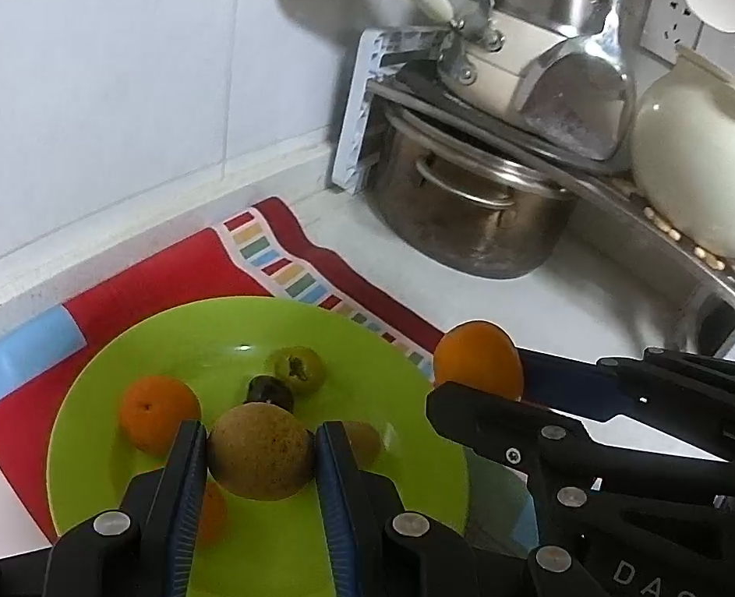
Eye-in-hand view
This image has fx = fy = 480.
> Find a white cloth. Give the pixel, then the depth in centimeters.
I can't tell, because I don't see any white cloth.
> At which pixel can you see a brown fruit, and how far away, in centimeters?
(x=259, y=455), 10.3 centimetres
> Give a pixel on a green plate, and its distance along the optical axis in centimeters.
(x=266, y=595), 18.6 centimetres
